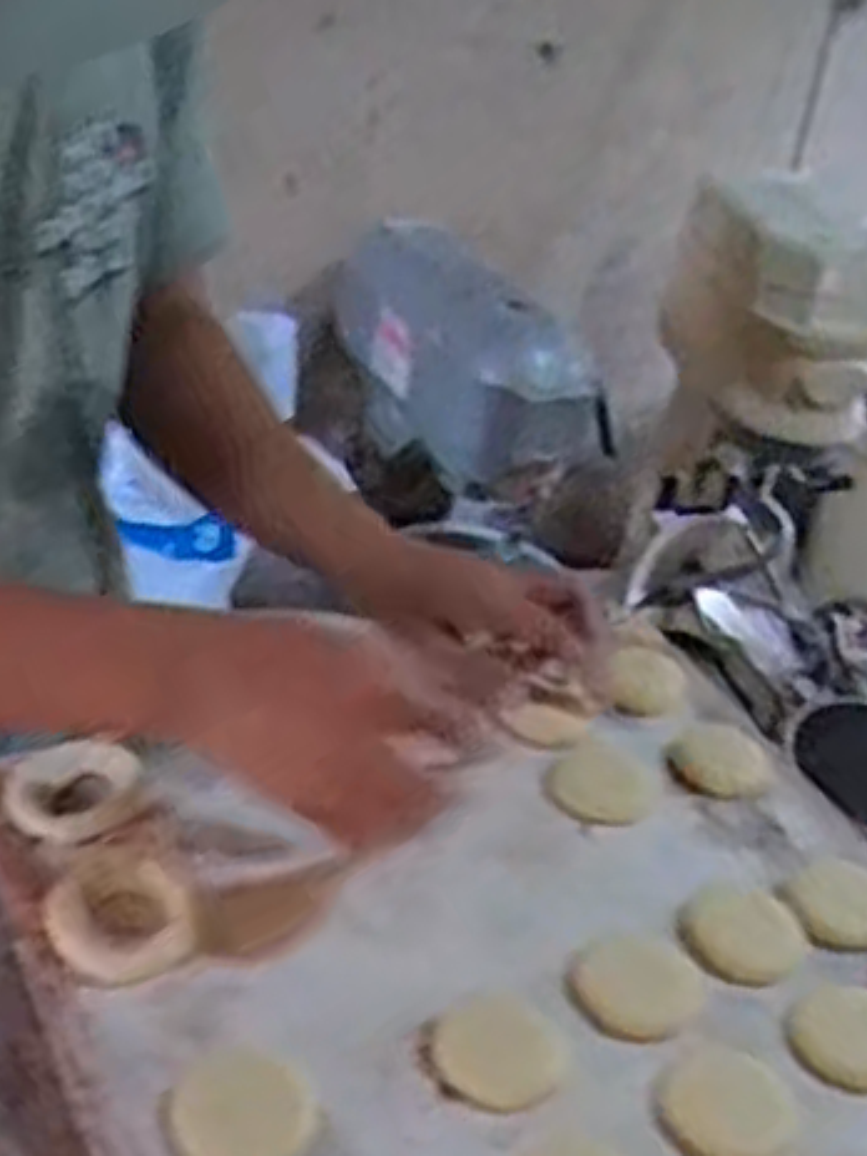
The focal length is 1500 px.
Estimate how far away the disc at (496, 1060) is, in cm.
62.8
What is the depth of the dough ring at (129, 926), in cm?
66.7
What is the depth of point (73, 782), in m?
0.715
